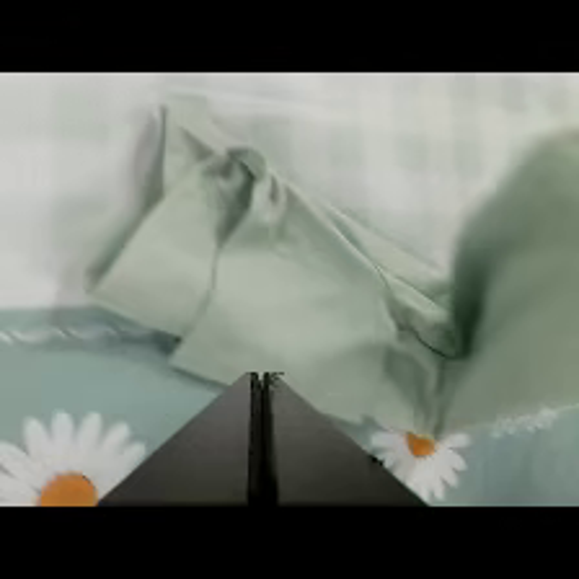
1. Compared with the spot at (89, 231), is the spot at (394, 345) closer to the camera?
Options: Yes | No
No
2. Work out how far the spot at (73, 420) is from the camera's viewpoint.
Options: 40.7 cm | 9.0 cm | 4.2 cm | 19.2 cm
40.7 cm
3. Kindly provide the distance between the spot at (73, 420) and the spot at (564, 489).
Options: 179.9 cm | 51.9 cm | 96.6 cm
51.9 cm
